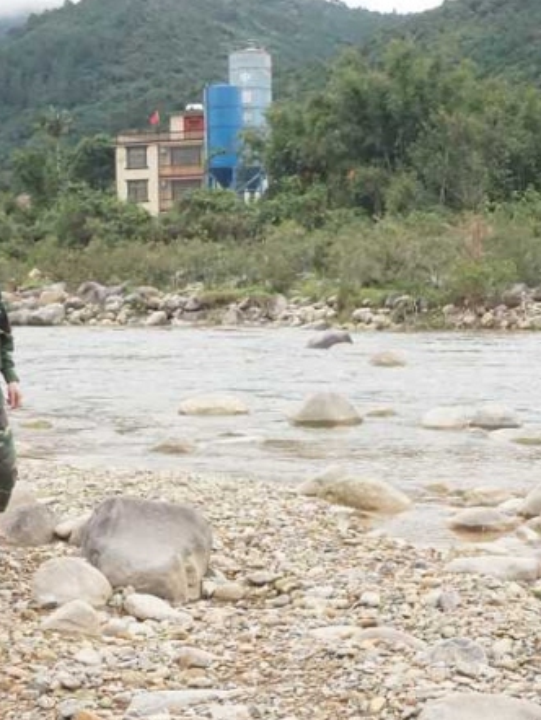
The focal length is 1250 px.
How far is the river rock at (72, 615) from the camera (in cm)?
543.4
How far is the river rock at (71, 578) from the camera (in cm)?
584.4
